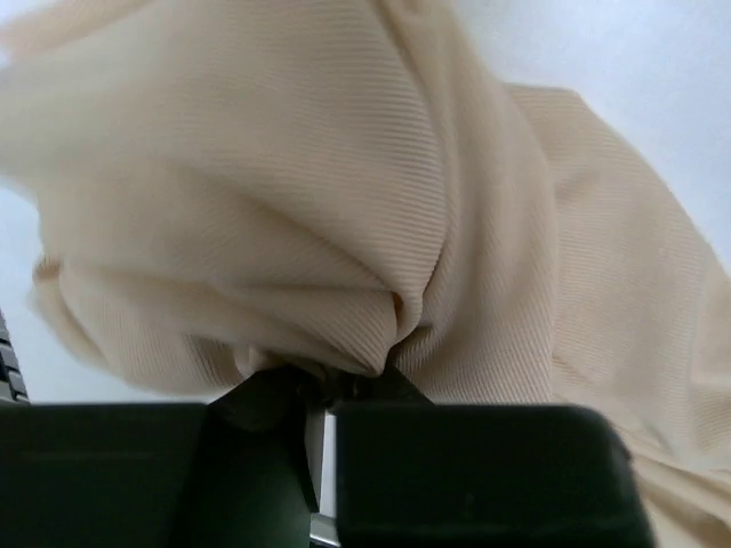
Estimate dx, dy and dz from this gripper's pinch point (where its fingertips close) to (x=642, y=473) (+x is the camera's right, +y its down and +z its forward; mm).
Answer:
(104, 51, 4)

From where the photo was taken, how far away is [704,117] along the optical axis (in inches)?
3.64

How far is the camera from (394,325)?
11.0 centimetres

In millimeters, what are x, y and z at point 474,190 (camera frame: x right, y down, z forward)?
(27, -20, 102)

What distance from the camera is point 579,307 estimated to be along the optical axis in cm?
11.8

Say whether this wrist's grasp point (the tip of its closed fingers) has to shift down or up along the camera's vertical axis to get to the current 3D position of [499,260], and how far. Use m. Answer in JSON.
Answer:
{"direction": "up", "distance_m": 0.021}

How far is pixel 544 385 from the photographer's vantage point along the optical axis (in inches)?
4.55

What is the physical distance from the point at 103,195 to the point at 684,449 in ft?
0.605

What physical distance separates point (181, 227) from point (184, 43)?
0.042m

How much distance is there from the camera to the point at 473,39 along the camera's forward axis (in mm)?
91

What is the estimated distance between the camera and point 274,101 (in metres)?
0.098

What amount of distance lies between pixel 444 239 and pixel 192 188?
0.062m

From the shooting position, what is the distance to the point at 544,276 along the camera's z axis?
0.354ft

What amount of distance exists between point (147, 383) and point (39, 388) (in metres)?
0.140

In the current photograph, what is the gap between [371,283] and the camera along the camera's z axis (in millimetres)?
107

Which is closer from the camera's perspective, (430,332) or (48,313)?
(430,332)

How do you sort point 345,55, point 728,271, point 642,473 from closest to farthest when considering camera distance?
point 345,55, point 728,271, point 642,473

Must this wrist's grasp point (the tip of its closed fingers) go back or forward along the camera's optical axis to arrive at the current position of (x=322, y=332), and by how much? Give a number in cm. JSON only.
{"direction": "back", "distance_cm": 4.2}

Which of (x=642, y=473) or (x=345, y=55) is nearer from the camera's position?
(x=345, y=55)

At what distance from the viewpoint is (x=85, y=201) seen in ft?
0.405

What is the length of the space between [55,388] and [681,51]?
28.6 centimetres

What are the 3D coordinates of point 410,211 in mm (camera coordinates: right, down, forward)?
(12, -15, 101)

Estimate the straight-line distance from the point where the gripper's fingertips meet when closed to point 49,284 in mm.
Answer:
104

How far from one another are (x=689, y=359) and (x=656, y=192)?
0.050 metres

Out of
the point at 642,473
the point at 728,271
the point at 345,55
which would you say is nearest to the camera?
the point at 345,55

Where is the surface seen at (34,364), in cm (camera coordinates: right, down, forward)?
(-16.1, 4.3, 22.2)

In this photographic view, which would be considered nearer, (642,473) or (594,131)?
(594,131)
